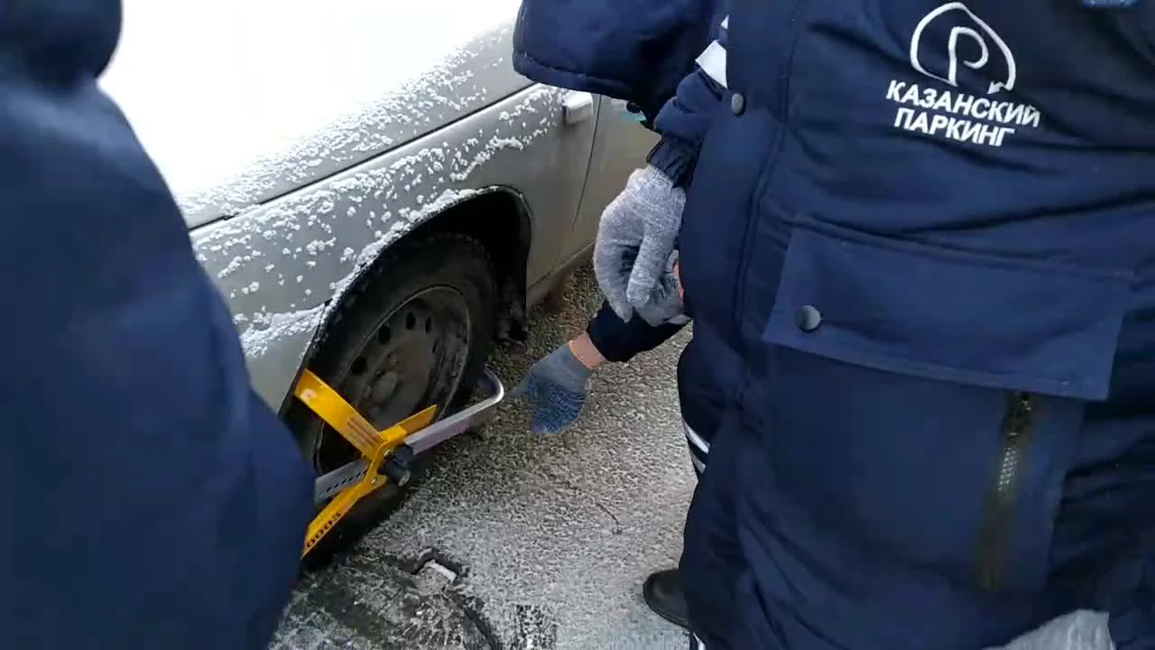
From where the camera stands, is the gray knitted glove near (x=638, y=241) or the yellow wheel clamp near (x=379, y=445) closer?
the gray knitted glove
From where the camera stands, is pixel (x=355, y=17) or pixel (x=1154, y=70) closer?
pixel (x=1154, y=70)
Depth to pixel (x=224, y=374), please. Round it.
approx. 1.4 metres
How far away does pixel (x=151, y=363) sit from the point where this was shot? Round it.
approx. 1.4 metres
